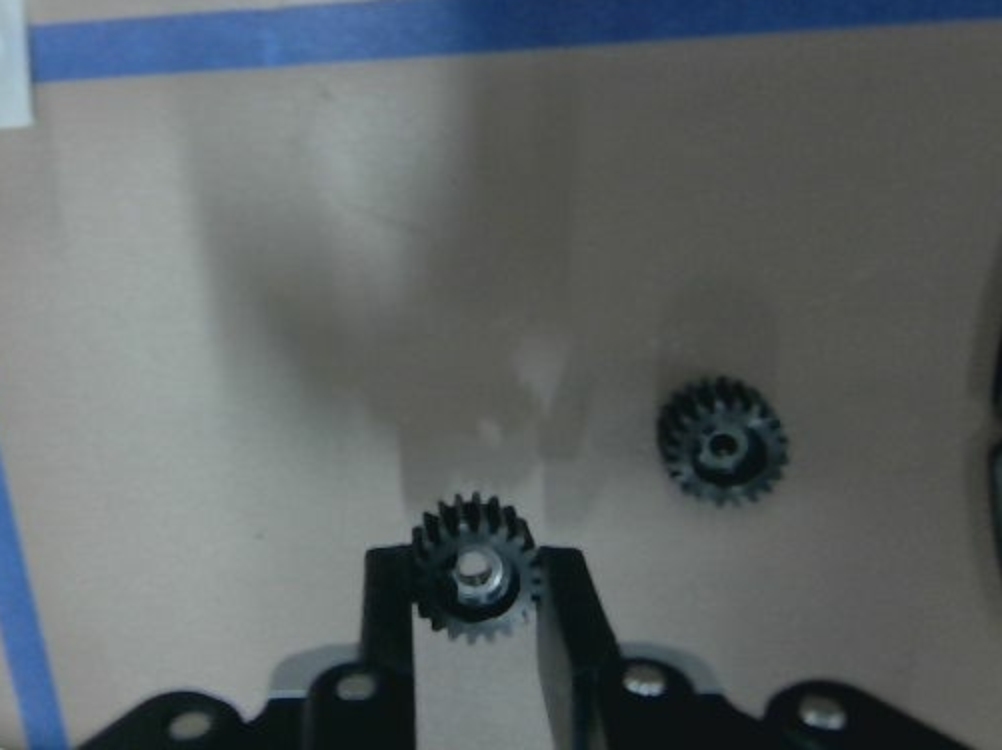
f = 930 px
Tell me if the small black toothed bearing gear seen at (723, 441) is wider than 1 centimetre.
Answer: yes
